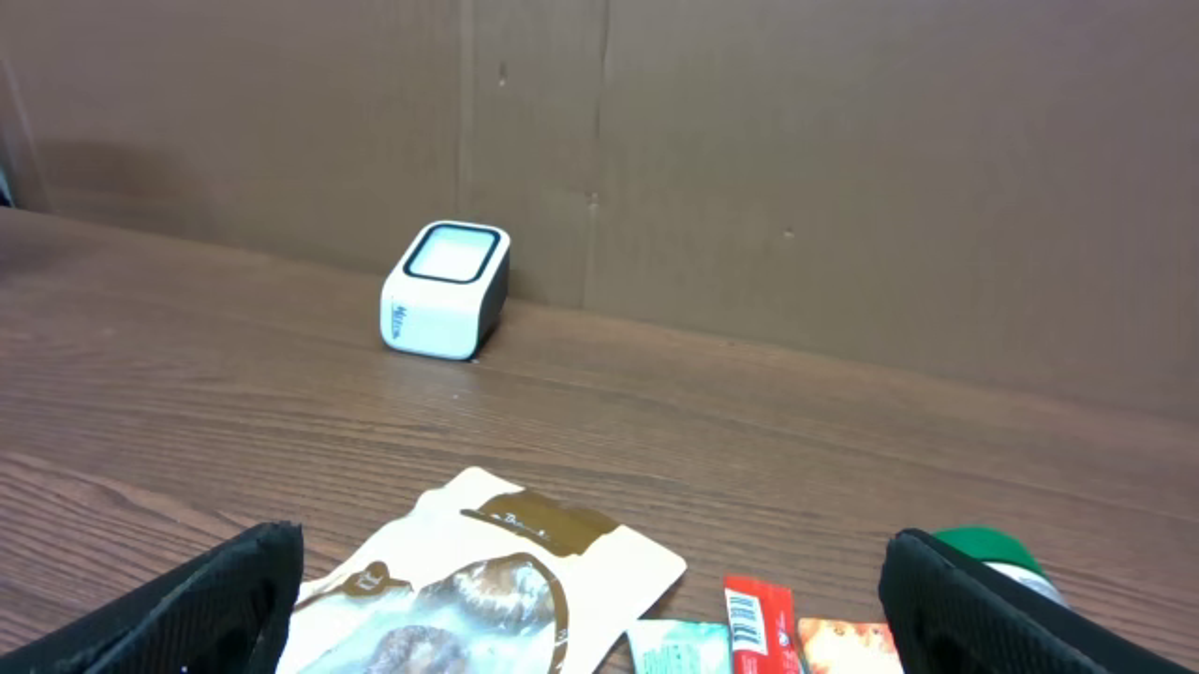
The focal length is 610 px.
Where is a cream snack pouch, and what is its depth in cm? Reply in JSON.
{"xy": [497, 583], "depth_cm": 28.4}
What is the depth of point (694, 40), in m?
0.527
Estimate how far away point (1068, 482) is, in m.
0.435
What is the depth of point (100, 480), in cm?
35.6
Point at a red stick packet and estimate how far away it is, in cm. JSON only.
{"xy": [759, 605], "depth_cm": 27.6}
